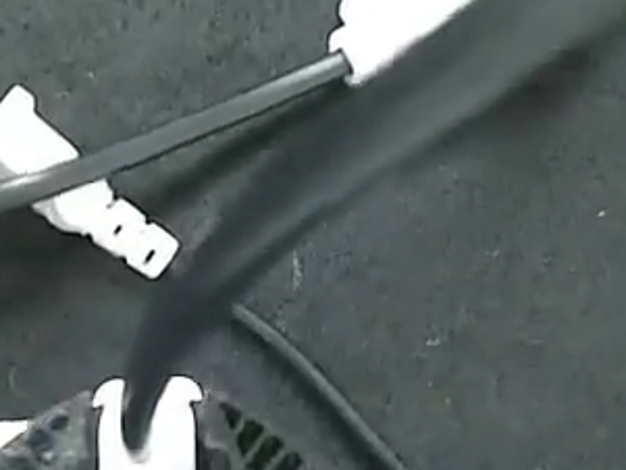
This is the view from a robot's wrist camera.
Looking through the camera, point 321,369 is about 17.3 centimeters away.
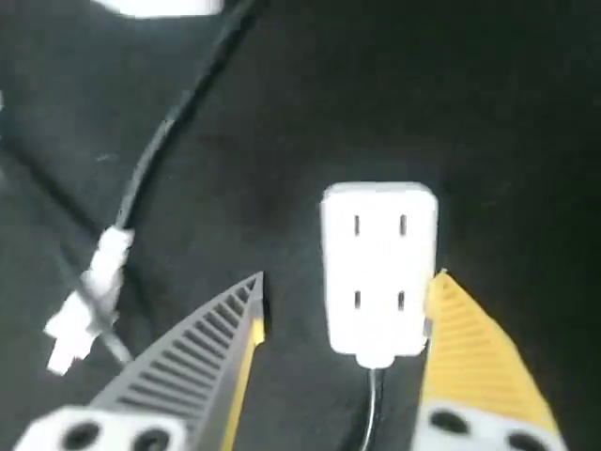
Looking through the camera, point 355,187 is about 11.6 centimeters away.
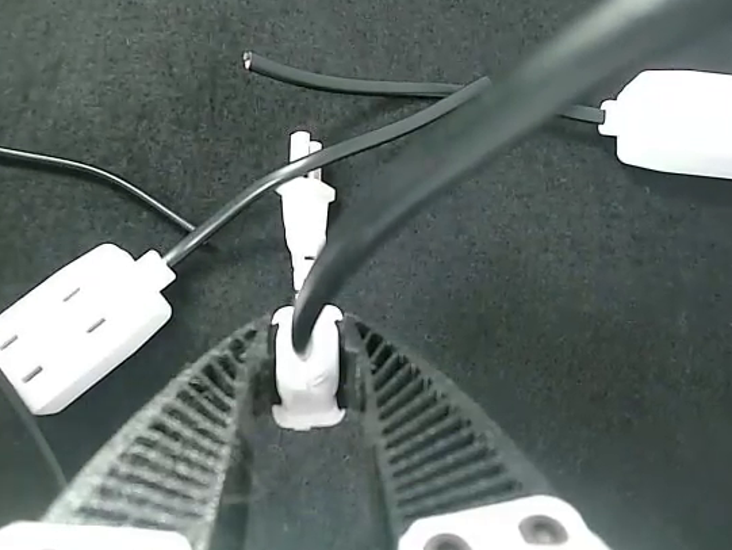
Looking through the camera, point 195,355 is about 19.3 centimeters away.
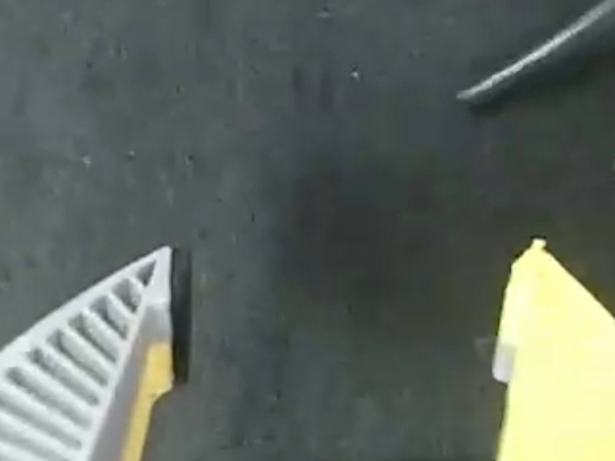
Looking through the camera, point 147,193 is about 14.8 centimeters away.
